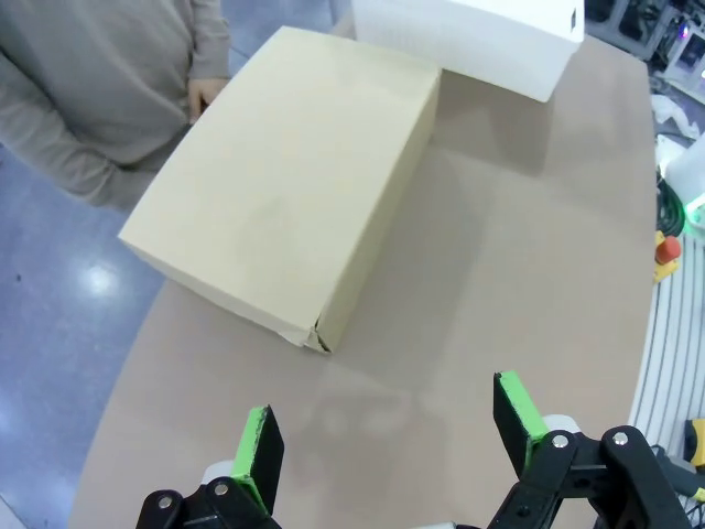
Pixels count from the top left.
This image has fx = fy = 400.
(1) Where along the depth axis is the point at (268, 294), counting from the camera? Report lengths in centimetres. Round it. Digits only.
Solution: 33
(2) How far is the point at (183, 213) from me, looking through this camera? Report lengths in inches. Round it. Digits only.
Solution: 14
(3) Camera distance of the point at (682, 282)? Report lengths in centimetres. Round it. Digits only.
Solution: 56
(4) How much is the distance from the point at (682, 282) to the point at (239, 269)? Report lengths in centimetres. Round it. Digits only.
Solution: 73
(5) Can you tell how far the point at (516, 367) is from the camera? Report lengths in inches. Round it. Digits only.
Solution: 16
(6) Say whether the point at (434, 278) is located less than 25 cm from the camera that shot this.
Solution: no
